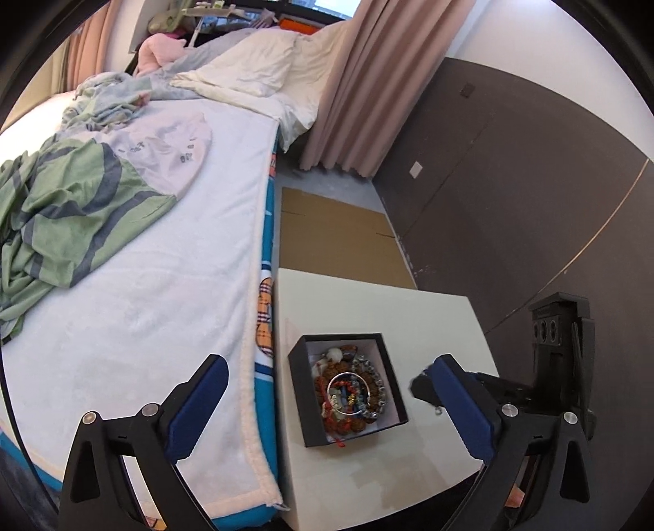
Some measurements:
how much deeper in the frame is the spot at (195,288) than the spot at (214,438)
96 millimetres
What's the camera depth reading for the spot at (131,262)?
272 millimetres
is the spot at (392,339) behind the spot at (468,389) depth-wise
yes
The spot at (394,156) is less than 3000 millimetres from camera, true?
yes
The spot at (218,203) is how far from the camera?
412 millimetres
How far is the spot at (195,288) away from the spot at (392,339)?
297 millimetres
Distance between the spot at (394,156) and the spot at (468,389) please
1814 millimetres
